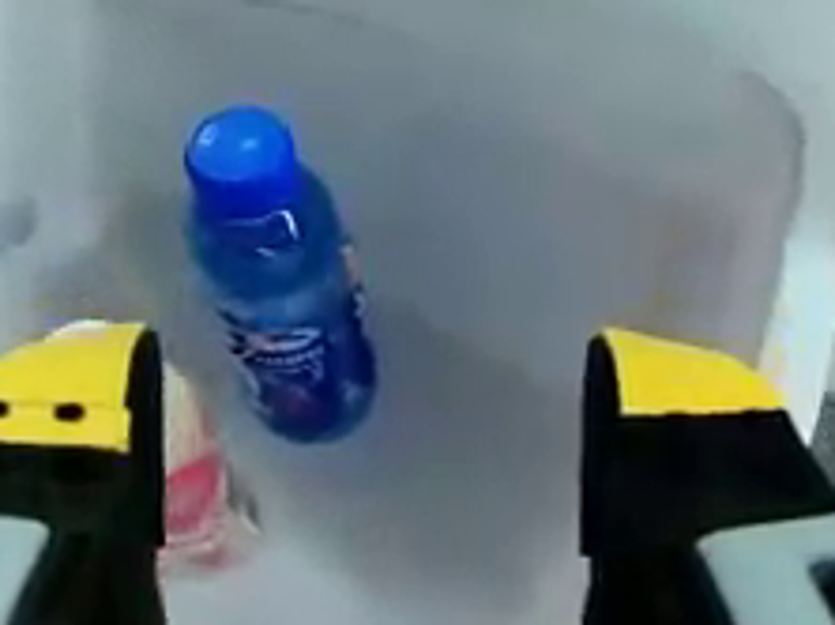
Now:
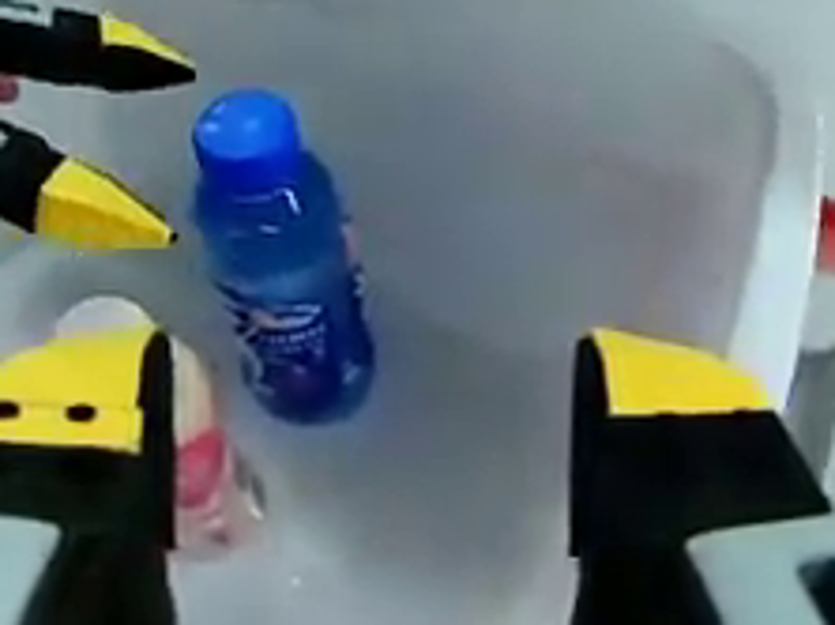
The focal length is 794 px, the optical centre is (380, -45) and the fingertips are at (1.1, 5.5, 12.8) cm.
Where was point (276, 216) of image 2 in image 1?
[273, 239]
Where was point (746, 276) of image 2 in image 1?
[772, 309]
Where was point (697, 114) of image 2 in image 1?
[718, 136]
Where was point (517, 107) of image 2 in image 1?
[529, 125]
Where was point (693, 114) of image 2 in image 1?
[714, 136]
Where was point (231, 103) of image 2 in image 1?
[224, 122]
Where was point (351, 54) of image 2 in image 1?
[356, 66]
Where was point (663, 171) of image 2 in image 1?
[683, 195]
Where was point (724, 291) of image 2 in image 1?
[748, 322]
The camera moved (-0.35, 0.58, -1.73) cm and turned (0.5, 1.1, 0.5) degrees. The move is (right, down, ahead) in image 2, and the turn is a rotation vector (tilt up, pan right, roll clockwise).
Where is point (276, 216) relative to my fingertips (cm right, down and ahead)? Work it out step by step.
Same point in image 1: (273, 239)
Lens distortion: small
Without the rotation = (273, 239) rotated by (-0.5, -1.1, -0.5) degrees = (260, 249)
Shift in y = 249 − 216 = 33 px
Pixels from centre = 249 − (-45) = 294 px
Depth = (focal length × move down − pixels from centre × move ahead) ÷ shift = (794 × 0.58 − 294 × (-1.73)) ÷ 33 = (460.52 − (-508.62)) ÷ 33 = 969.14 ÷ 33 = 29.4 cm
Right of the camera ≈ -4.0 cm
Down from the camera ≈ 10.1 cm
Offset = (right, down, depth) − fingertips = (-4.0, 10.1, 29.4) − (1.1, 5.5, 12.8) = (-5.1, 4.6, 16.6) cm
Would the fingertips close on that exact spot? no
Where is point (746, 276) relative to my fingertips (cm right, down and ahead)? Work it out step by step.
Same point in image 1: (772, 309)
Lens distortion: too large to triangulate
Depth ≈ 19.0 cm
Right of the camera ≈ 10.1 cm
Down from the camera ≈ 8.9 cm
Offset = (right, down, depth) − fingertips = (10.1, 8.9, 19.0) − (1.1, 5.5, 12.8) = (9.0, 3.4, 6.2) cm
Would the fingertips close on that exact spot? no
